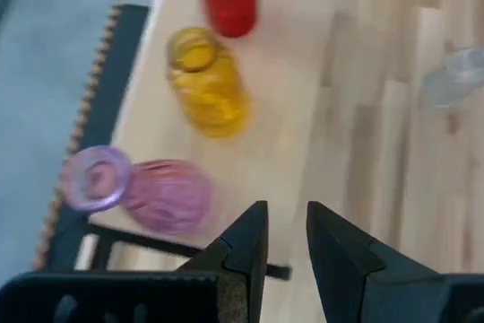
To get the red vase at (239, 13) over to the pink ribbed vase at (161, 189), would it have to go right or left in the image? left
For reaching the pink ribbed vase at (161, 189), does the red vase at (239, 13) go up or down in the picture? down
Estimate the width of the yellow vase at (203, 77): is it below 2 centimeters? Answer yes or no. No
